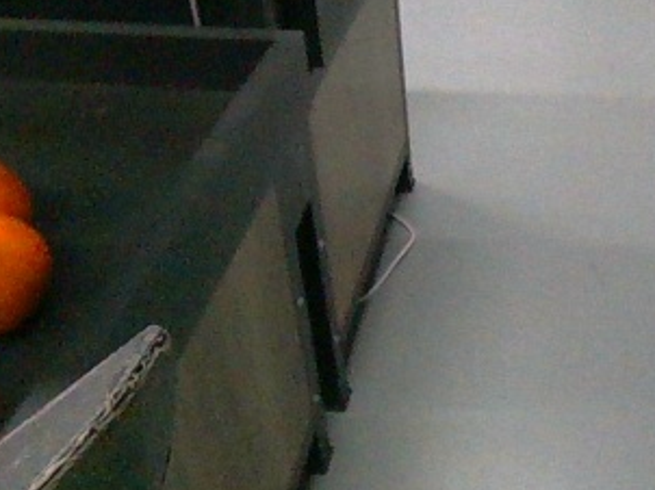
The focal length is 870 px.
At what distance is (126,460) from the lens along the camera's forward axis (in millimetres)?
92

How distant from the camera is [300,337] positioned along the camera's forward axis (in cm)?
108.1

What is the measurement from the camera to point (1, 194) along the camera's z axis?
0.748 metres

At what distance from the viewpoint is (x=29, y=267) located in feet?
2.247

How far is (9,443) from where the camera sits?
0.280 feet

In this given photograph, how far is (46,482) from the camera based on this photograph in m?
0.080

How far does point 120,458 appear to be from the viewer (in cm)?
9.1

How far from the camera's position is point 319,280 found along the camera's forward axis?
45.31 inches
